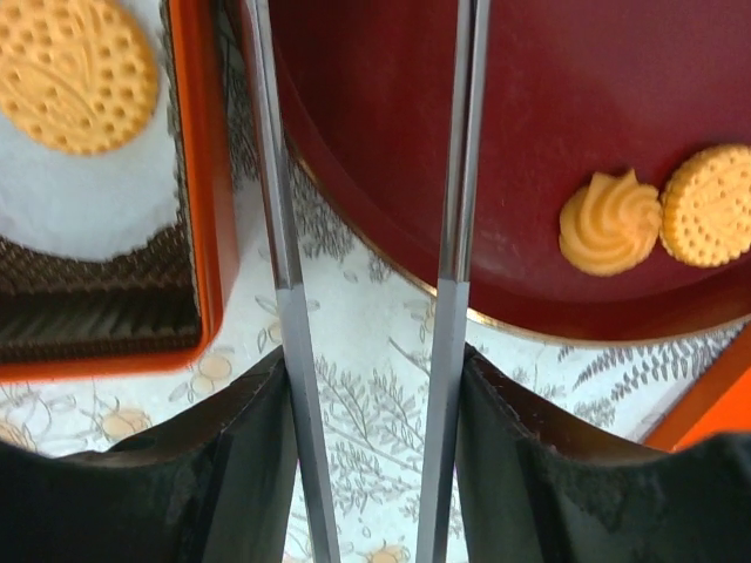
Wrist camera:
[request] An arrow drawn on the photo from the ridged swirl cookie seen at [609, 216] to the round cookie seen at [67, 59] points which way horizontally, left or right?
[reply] left
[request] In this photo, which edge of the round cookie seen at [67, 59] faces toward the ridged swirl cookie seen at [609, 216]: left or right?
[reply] right
